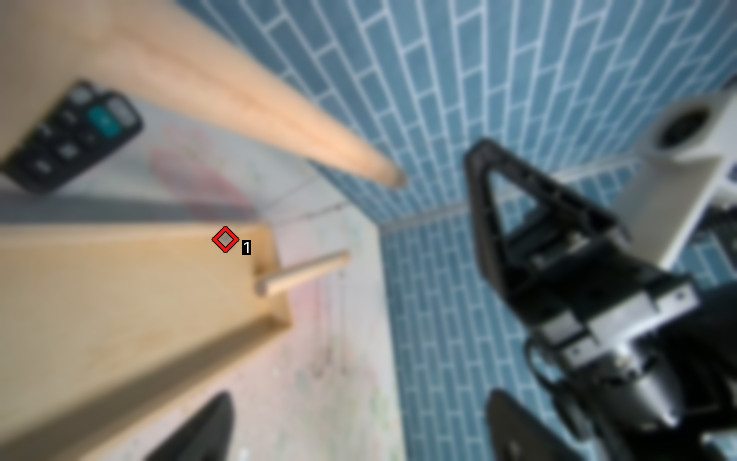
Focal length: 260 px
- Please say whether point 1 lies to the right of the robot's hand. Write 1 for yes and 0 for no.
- 0
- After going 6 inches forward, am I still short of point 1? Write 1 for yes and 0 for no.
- 1
